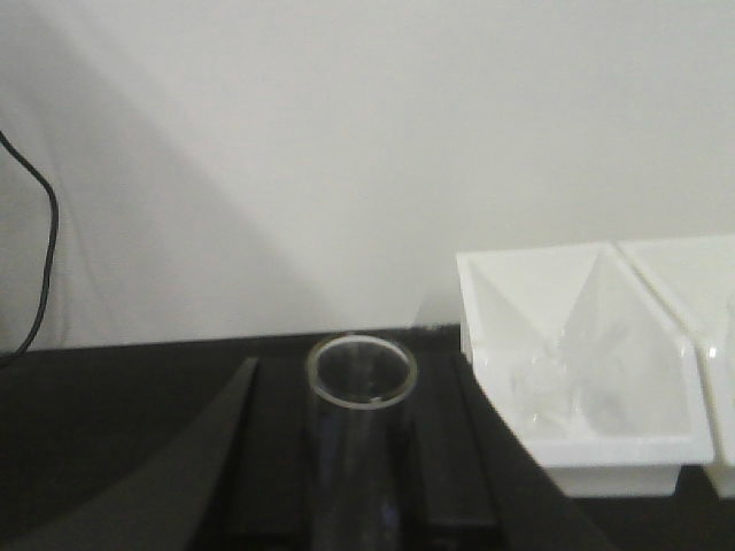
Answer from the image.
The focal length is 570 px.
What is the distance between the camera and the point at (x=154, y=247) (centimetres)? 69.5cm
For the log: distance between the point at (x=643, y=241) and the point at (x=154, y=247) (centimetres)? 56.5cm
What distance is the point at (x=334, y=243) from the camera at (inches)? 26.4in
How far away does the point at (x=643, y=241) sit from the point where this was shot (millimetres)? 628mm
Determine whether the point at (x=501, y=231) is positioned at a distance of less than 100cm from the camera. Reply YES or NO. YES
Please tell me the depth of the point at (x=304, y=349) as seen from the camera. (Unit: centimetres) 69.9cm
